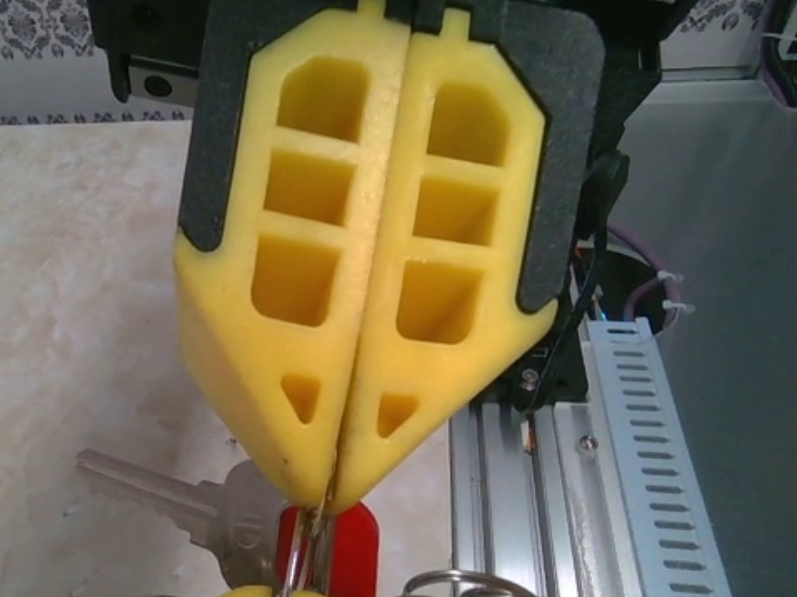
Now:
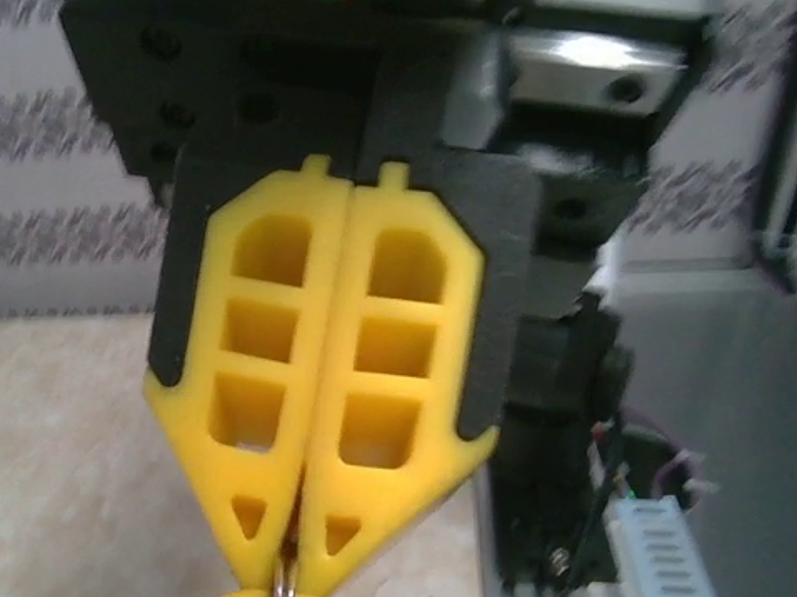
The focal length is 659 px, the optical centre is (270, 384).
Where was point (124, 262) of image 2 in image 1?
[65, 60]
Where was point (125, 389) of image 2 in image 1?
[74, 204]
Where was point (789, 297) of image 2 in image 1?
[791, 110]
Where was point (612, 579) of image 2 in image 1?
[580, 399]
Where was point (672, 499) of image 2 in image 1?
[644, 321]
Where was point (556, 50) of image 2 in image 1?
out of view
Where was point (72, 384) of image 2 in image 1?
[14, 199]
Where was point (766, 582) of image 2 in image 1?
[727, 400]
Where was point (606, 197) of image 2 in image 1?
moved
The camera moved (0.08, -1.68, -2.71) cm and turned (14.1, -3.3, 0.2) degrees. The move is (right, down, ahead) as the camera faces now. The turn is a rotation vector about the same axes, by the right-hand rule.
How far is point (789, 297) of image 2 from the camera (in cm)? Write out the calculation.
Match in image 1: (791, 110)
Lens distortion: too large to triangulate
Estimated depth ≈ 60.9 cm
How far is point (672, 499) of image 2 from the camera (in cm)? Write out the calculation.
Match in image 1: (644, 321)
Lens distortion: small
Without the rotation = (644, 321) rotated by (-14.1, 3.3, -0.2) degrees = (699, 483)
Shift in x = 699 - 672 = 27 px
Pixels from centre = 699 - 270 = 429 px
Depth = (focal length * move right - pixels from centre * move ahead) / shift = (659 * 0.08 - 429 * (-2.71)) / 27 = (52.72 - (-1162.59)) / 27 = 1215.31 / 27 = 45.0 cm
